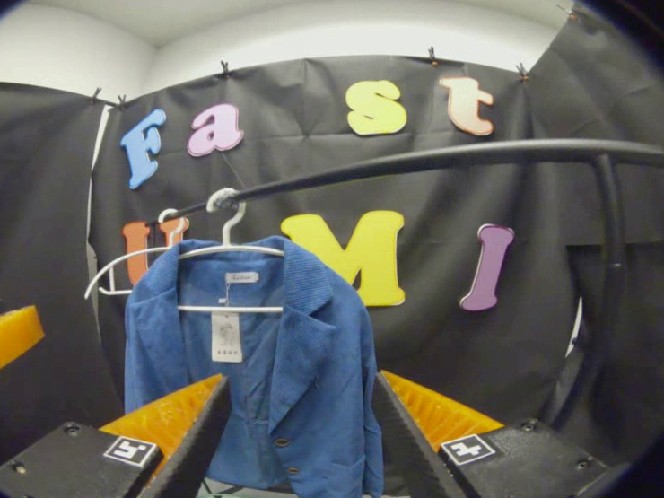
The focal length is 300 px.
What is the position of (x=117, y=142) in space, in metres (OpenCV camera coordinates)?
(-0.888, -0.543, 0.896)

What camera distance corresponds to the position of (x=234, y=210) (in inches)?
32.73

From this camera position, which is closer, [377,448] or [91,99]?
[377,448]

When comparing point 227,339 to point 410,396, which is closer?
point 410,396

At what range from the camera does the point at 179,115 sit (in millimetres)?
898

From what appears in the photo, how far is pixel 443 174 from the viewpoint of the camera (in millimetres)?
818

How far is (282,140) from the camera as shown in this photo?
0.869 meters

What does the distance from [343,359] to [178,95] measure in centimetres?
122.8

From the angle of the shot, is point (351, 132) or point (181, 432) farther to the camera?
point (351, 132)

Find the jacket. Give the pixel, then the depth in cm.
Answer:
(261,375), 39.5 cm

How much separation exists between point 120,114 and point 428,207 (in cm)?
135.2

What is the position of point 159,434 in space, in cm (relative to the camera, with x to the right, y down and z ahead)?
(-6.2, 7.8, 7.1)

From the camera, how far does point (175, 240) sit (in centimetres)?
80.9

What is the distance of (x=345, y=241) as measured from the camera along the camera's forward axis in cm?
80.6

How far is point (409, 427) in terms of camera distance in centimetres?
9.1

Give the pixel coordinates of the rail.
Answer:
(441,161)

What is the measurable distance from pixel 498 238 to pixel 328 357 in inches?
27.50

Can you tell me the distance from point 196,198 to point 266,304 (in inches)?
24.70

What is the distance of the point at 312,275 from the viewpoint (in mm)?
365
